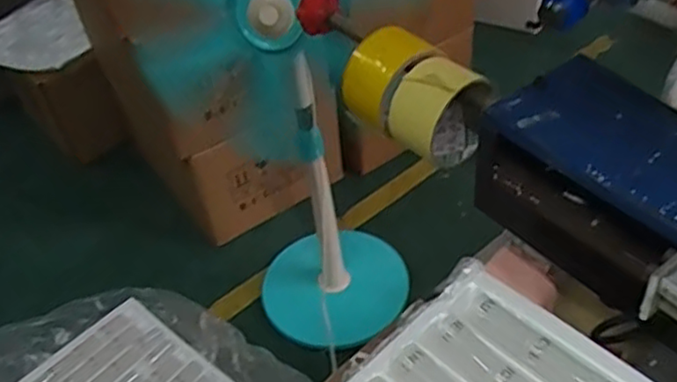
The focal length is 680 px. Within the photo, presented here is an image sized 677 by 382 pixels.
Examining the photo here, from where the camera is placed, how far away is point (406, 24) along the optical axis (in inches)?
52.82

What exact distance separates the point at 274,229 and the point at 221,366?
62.1 centimetres

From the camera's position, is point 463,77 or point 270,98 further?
point 270,98

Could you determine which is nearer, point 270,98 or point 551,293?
point 551,293

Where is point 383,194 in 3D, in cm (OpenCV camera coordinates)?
(9.8, 0.7, 147.0)

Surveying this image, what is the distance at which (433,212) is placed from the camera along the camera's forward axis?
1462 mm

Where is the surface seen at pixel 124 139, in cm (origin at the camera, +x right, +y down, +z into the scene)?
(-49.2, -11.8, 155.7)

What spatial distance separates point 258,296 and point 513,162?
0.929m

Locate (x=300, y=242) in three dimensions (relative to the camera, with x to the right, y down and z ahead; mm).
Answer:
(-75, 101, 1335)

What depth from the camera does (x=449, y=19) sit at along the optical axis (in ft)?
4.581

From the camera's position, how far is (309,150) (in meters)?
1.062

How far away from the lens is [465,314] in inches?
15.71

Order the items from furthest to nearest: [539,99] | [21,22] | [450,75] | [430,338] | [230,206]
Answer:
[21,22] → [230,206] → [450,75] → [539,99] → [430,338]

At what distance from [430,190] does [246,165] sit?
399 mm

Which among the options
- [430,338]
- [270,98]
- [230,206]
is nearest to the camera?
[430,338]

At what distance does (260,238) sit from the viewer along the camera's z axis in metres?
1.455

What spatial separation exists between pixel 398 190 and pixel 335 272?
32.7cm

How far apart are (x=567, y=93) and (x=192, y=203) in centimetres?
101.9

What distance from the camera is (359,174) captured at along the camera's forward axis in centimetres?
155.8

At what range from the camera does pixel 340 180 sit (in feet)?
5.078

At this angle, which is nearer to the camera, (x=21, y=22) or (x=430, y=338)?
(x=430, y=338)

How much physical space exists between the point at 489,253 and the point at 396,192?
2.882ft

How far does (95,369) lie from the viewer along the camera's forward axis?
2.777ft
